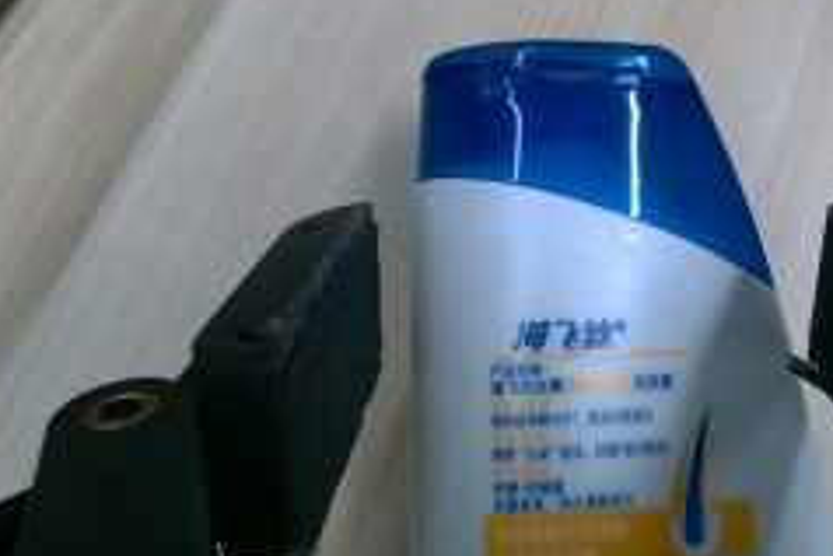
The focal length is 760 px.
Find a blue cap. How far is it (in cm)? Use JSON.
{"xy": [561, 127], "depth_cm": 10.4}
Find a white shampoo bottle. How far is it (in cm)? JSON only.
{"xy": [614, 382], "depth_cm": 9.5}
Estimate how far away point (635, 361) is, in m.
0.096
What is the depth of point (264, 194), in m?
0.135
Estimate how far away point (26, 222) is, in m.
0.131
